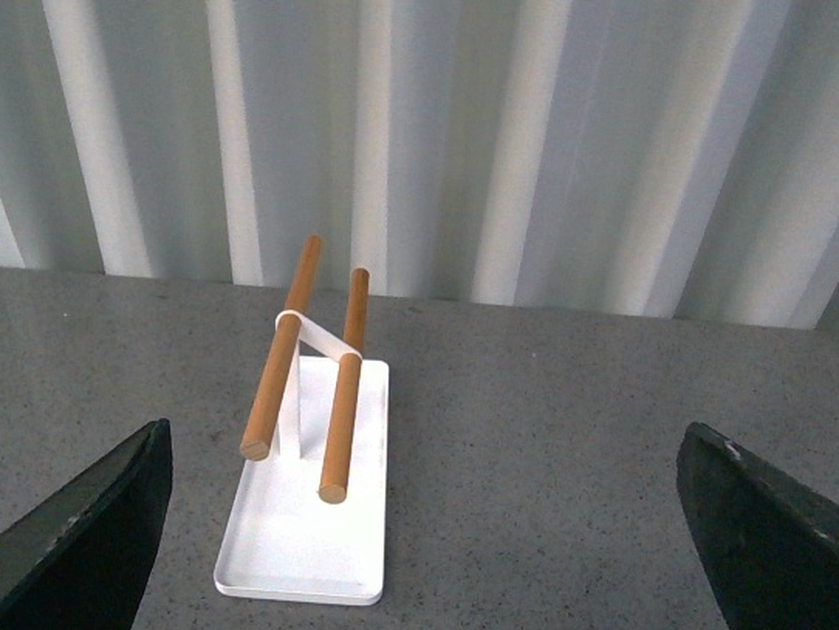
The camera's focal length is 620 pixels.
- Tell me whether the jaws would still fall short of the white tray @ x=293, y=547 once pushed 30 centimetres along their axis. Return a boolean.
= false
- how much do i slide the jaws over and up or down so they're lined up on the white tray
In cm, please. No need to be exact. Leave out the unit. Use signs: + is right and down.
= -6, +27
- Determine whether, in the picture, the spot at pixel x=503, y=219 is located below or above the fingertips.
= above
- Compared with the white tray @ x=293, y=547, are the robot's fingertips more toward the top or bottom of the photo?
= top
